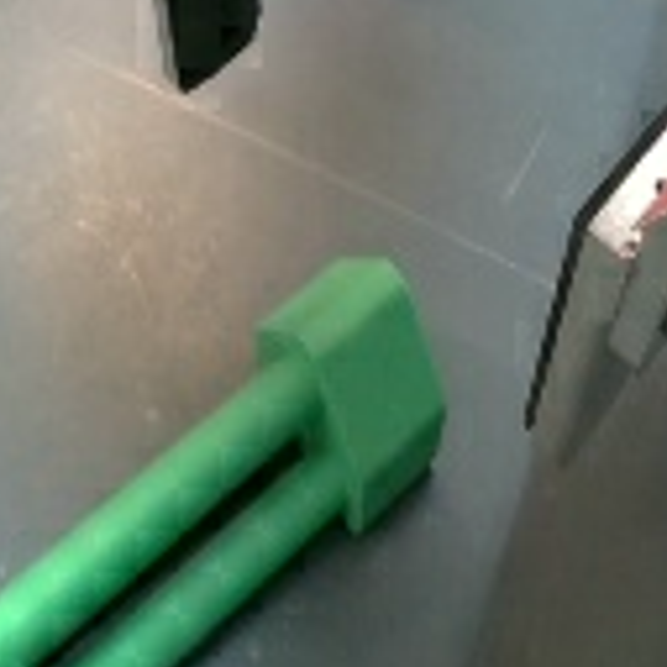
* **depth to the spot at pixel x=643, y=112:** 0.261 m
* **the spot at pixel x=28, y=512 → the spot at pixel x=527, y=648 length:** 0.114 m
* **the spot at pixel x=28, y=512 camera depth:** 0.190 m
* **line length the spot at pixel x=217, y=249 to the spot at pixel x=412, y=422:** 0.076 m
* **the spot at pixel x=55, y=244 depth value:** 0.225 m
* **the spot at pixel x=527, y=648 depth (from camera):** 0.162 m
